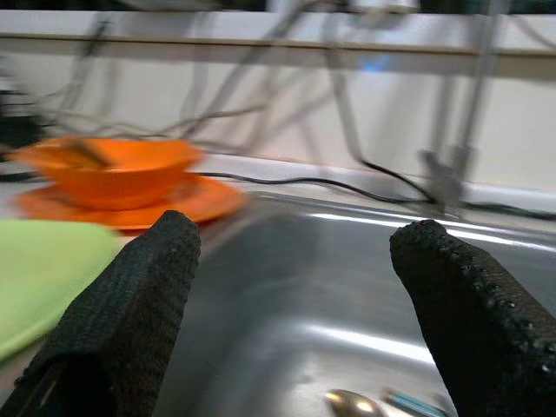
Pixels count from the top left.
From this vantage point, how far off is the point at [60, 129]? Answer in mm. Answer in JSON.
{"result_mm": 604}
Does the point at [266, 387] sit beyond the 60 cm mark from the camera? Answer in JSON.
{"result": false}
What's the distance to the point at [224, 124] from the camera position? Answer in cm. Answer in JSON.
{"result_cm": 53.8}
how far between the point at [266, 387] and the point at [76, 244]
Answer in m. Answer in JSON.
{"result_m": 0.252}
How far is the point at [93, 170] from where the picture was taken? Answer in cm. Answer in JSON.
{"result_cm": 30.5}
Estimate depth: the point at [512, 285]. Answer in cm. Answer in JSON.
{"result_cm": 6.6}
